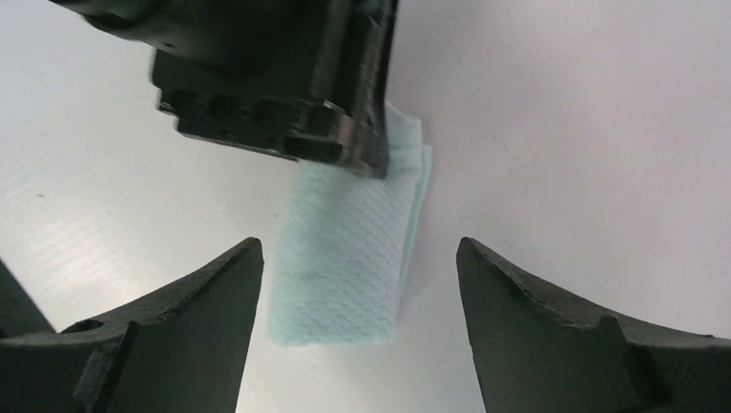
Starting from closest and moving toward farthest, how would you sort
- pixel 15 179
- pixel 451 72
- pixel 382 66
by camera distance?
pixel 382 66 → pixel 15 179 → pixel 451 72

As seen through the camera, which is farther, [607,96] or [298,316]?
[607,96]

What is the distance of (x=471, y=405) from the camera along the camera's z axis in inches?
9.62

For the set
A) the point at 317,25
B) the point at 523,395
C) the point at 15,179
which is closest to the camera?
the point at 523,395

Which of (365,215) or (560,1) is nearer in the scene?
(365,215)

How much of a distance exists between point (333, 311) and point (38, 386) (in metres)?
0.170

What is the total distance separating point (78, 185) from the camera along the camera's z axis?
8.30 inches

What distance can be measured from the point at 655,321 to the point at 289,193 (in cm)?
25.3

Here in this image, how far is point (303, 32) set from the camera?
0.392ft

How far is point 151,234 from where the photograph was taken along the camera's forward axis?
21.6cm

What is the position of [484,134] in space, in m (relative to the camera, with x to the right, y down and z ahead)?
(0.074, -0.045, 0.256)

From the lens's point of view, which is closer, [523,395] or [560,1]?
[523,395]

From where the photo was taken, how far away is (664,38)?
28.6 cm

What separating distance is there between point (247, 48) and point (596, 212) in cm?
24.4

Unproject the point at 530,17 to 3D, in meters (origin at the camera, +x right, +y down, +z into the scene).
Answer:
(0.108, -0.124, 0.266)

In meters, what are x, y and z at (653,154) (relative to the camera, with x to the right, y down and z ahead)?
(0.197, -0.035, 0.280)

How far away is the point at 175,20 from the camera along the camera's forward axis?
0.101 metres

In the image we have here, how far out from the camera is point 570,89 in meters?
0.270

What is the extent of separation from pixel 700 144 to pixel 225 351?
1.109 ft

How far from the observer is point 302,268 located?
21.4 centimetres

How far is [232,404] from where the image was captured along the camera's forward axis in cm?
11.4

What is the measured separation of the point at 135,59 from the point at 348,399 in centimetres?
21.9
